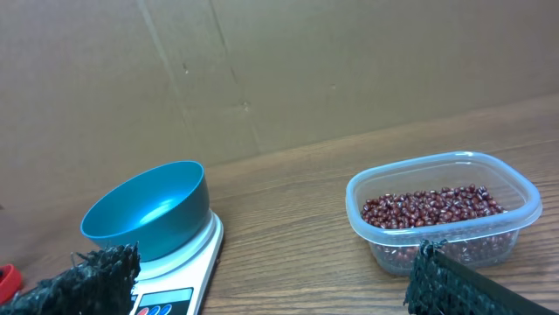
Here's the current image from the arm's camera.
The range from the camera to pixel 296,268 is 33.0 cm.
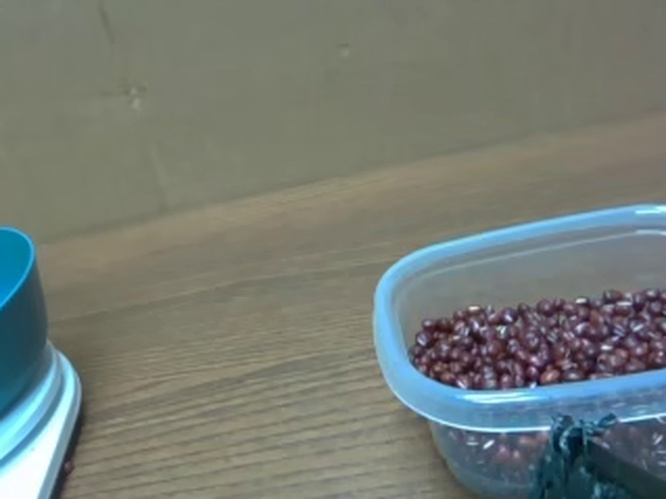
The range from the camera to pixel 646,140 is 56.9 cm.
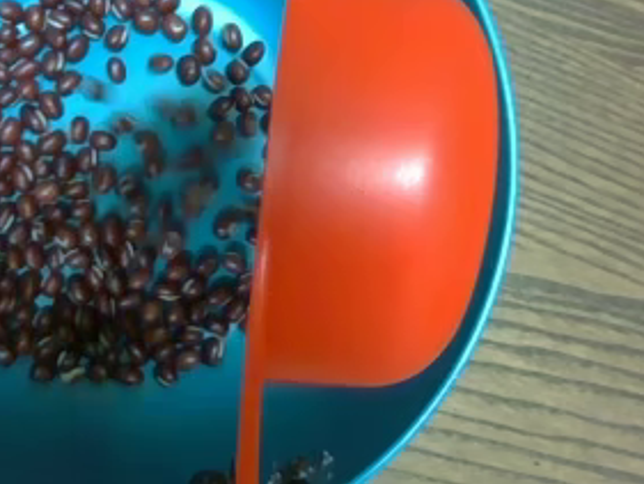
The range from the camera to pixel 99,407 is 19.2 cm.
